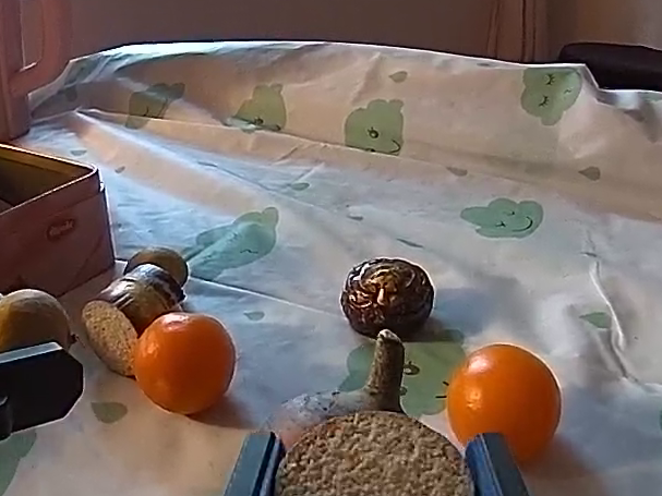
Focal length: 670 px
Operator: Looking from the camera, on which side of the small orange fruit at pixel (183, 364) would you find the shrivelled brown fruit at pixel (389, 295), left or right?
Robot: right
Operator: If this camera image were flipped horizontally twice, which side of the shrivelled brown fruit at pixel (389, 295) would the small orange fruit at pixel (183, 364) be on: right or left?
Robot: left
